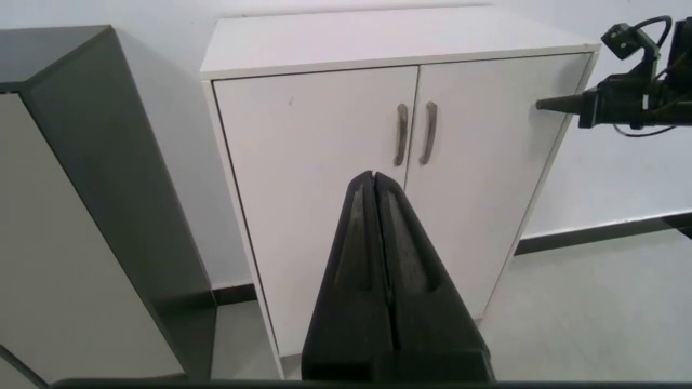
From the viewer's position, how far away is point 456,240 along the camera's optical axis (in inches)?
26.12

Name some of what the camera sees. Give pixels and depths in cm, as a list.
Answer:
- cabinet [323, 162]: 48.0 cm

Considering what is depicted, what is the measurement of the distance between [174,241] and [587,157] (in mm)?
1085

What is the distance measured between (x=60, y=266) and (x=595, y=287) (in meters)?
1.294

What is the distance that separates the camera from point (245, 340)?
0.920m

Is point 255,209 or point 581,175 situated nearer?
point 255,209

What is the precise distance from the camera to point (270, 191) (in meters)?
0.490

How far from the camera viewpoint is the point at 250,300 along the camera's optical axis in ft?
3.307

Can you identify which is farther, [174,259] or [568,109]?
[174,259]

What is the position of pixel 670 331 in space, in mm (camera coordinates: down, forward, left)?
(366, 970, -908)

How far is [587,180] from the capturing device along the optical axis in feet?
3.417

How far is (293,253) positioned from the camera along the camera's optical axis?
570 mm

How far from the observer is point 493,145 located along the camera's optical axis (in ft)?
1.748

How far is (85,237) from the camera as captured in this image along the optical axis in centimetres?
47.8

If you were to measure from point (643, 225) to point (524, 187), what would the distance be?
37.45 inches

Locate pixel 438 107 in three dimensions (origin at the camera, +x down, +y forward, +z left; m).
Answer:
(-0.124, 0.470, -0.125)

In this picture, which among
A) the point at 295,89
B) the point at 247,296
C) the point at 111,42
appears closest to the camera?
the point at 295,89

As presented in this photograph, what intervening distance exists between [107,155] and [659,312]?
1.404 m
